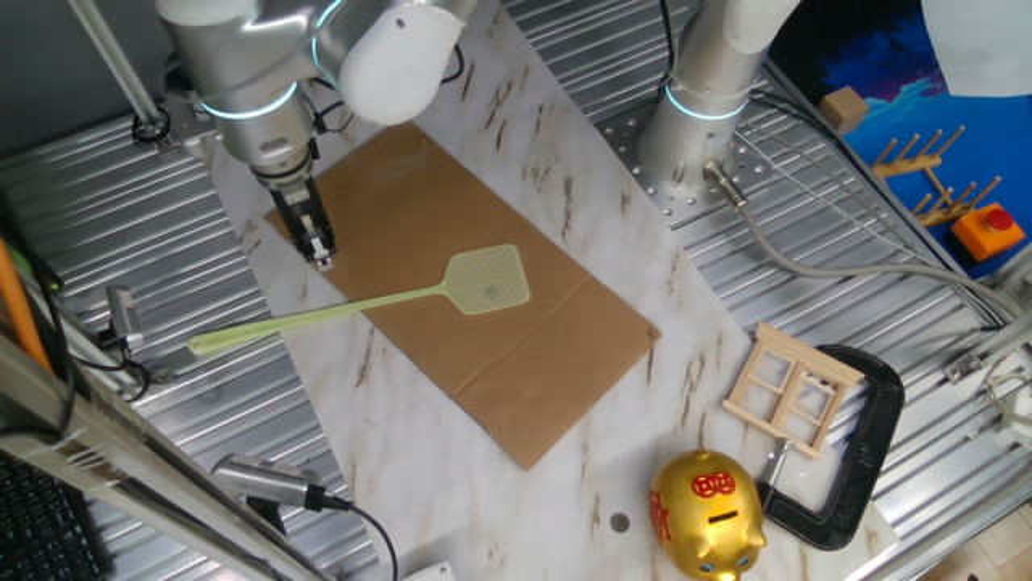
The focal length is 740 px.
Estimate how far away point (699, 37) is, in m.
0.98
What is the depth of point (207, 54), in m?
0.68
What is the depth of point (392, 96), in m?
0.67
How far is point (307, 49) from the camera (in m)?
0.69
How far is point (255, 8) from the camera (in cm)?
65.8
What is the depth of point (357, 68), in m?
0.65
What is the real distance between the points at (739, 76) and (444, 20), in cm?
51.5
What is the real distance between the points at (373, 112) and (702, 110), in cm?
56.2
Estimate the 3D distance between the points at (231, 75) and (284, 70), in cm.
5.6
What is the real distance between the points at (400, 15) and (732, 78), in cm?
54.5
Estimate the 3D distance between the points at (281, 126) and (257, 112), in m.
0.03
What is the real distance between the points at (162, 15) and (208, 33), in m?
0.04
